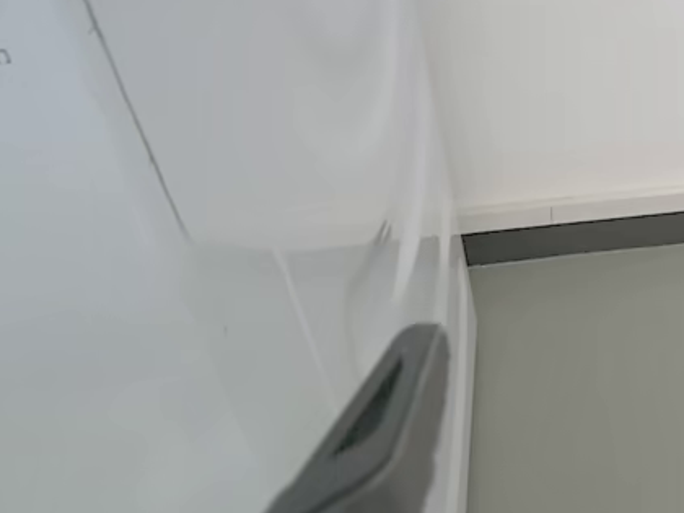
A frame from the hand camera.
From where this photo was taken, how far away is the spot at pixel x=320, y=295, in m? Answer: 0.357 metres
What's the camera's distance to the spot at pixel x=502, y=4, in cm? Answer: 80.0 centimetres
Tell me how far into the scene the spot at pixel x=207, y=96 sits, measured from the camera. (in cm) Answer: 27.4 centimetres
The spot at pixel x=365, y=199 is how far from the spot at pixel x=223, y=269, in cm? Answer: 19.9 centimetres
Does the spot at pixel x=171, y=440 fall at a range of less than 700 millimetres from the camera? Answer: yes
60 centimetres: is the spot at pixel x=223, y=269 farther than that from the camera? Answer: no
